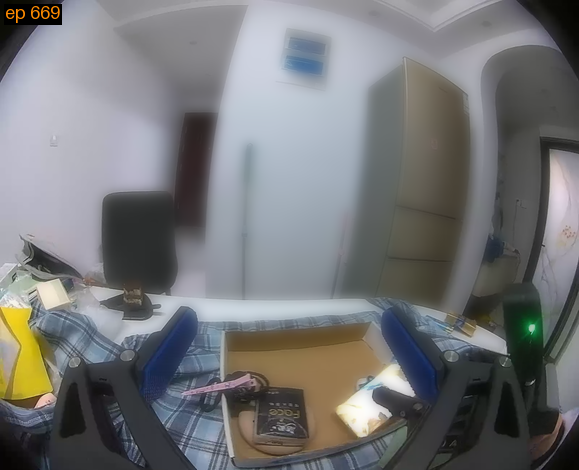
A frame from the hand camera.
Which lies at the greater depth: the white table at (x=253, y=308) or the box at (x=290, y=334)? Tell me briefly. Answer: The more distant is the white table.
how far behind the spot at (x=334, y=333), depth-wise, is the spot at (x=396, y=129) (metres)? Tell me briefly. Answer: Just about 0.596m.
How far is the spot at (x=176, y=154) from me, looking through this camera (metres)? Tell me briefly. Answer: Approximately 3.329m.
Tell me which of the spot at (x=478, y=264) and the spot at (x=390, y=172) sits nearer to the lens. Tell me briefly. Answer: That would be the spot at (x=390, y=172).
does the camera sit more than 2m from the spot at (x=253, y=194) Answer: No
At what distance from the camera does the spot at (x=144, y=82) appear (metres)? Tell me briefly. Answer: 1.659m.
